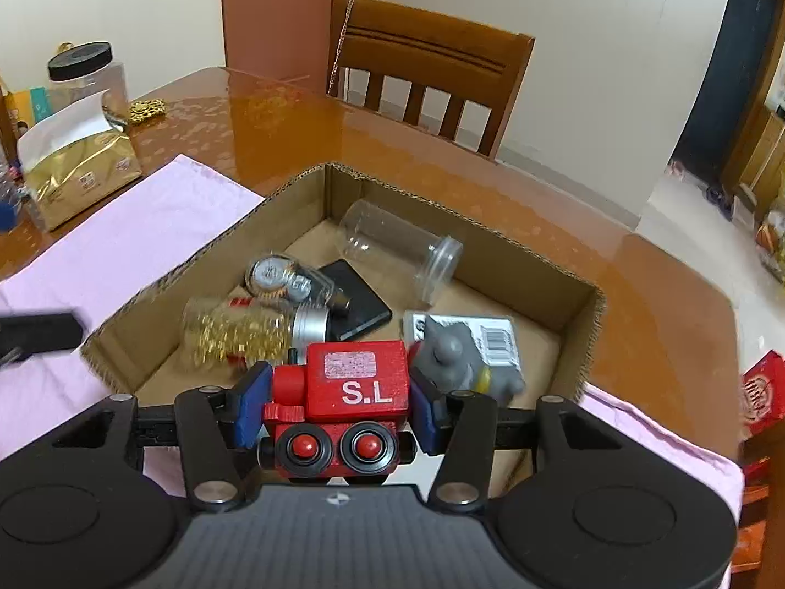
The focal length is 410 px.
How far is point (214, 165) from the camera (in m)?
0.456
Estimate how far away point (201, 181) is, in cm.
43.2
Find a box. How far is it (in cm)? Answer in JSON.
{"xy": [554, 309], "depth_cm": 29.0}
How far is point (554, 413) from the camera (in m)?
0.081
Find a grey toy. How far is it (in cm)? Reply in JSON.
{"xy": [448, 356], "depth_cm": 22.4}
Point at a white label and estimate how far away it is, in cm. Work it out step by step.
Position in the image: (358, 364)
Opposite edges: (325, 366), (376, 364)
Apparent size = sqrt((376 - 325)^2 + (366 - 364)^2) = 51 px
Actual size: about 1.6 cm
Depth = focal length * actual size / apparent size = 410 * 1.6 / 51 = 12.9 cm
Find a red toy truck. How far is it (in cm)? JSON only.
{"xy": [334, 419], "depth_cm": 11.7}
